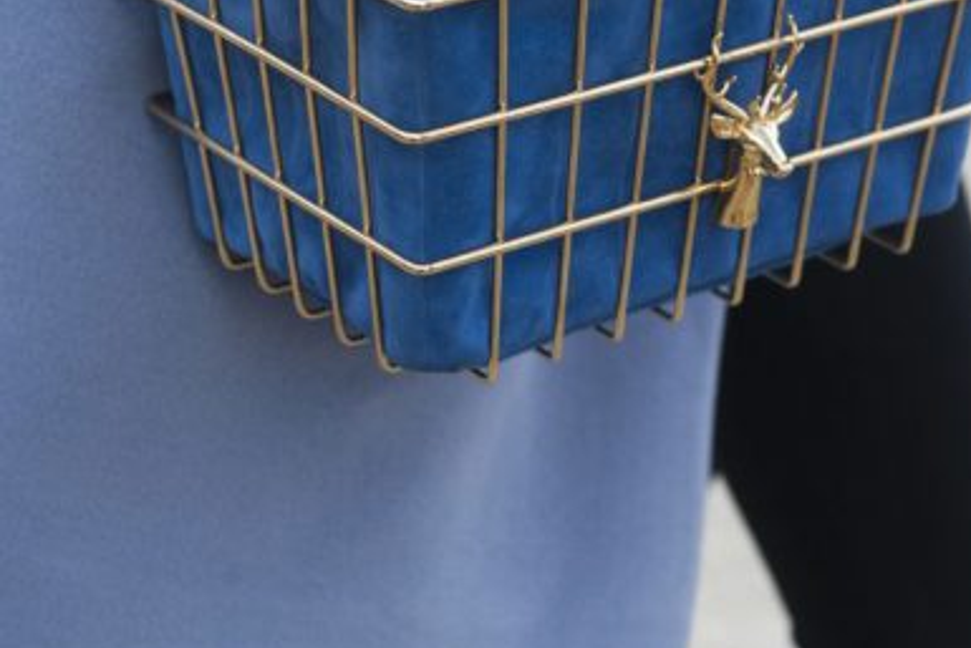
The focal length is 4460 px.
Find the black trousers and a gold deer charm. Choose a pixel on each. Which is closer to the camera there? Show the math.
Black trousers: at (899, 394), depth ≈ 210.5 cm
Gold deer charm: at (752, 132), depth ≈ 166.0 cm
Depths: 166.0 < 210.5
Closer to the camera: gold deer charm
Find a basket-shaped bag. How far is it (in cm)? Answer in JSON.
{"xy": [573, 11], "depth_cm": 159.6}
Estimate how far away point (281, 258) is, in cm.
169.8
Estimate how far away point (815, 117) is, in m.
1.710
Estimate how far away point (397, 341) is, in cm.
163.1
